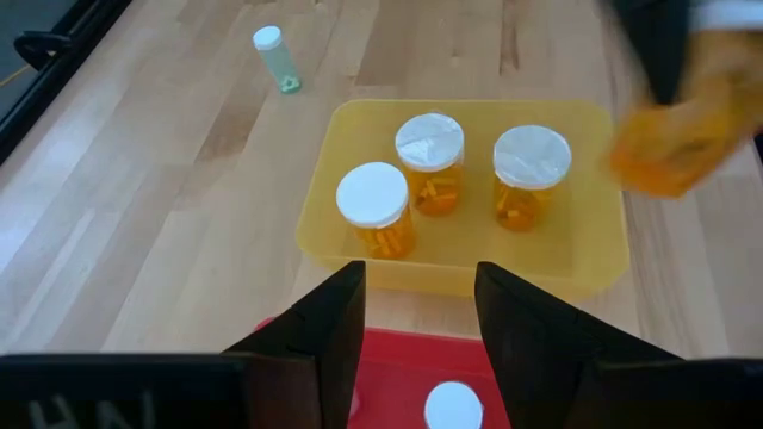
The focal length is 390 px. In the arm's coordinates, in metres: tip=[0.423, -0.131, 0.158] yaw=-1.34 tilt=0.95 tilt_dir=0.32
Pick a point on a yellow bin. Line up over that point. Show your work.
Yellow bin: at (568, 255)
Spot straight below the gripper: (434, 390)
Offset right in the image ≈ 0.100 m
Offset up in the image ≈ 0.083 m
Image right, in the arm's axes = (cos(yaw), sin(yaw)) = (cos(-1.34), sin(-1.34)) = (0.229, -0.973)
Image up, in the arm's axes = (-sin(yaw), cos(yaw)) = (0.973, 0.229)
Move = offset right × image right + offset up × image up = 0.100 × (0.229, -0.973) + 0.083 × (0.973, 0.229) = (0.104, -0.078) m
New position = tip + move = (0.423, -0.131) + (0.104, -0.078) = (0.527, -0.209) m
Distance to move = √(0.104² + (-0.078)²) = 0.130 m
Lined up before moving (within 0.02 m)? 0.130 ≥ 0.02, so no
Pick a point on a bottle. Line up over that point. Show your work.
Bottle: at (268, 42)
Spot straight below the gripper: (434, 390)
Offset right in the image ≈ -0.128 m
Offset up in the image ≈ 0.286 m
Image right, in the arm's axes = (cos(yaw), sin(yaw)) = (cos(-1.34), sin(-1.34)) = (0.229, -0.973)
Image up, in the arm's axes = (-sin(yaw), cos(yaw)) = (0.973, 0.229)
Move = offset right × image right + offset up × image up = -0.128 × (0.229, -0.973) + 0.286 × (0.973, 0.229) = (0.249, 0.190) m
New position = tip + move = (0.423, -0.131) + (0.249, 0.190) = (0.672, 0.059) m
Distance to move = √(0.249² + 0.190²) = 0.313 m
Lined up before moving (within 0.02 m)? 0.313 ≥ 0.02, so no
